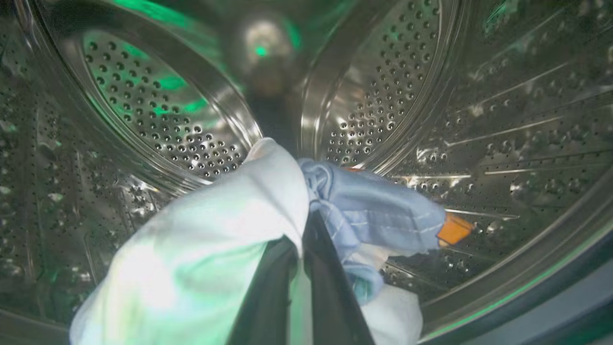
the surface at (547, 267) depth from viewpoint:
12cm
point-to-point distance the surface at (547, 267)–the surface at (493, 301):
4cm
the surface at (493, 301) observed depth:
13cm
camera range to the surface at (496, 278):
14cm
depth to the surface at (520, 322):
11cm
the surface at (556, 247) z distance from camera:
12cm
